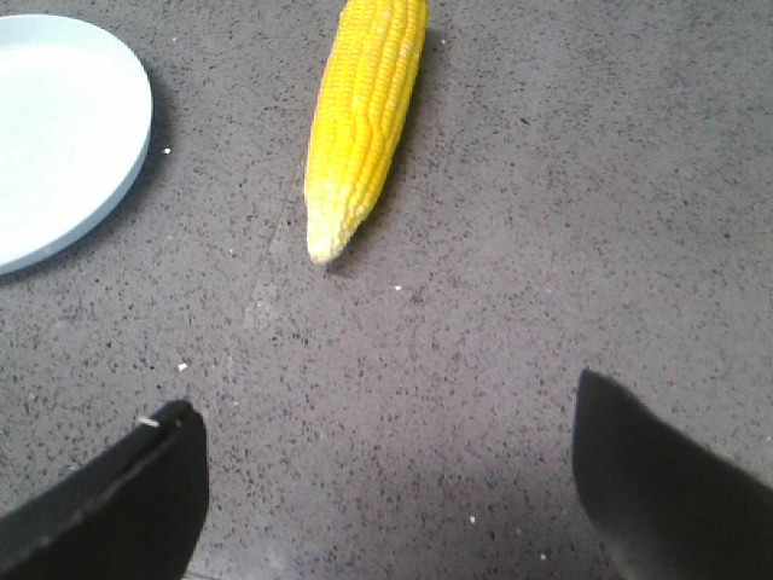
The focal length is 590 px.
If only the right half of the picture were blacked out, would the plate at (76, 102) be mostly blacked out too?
no

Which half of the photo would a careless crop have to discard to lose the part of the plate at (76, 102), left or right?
left

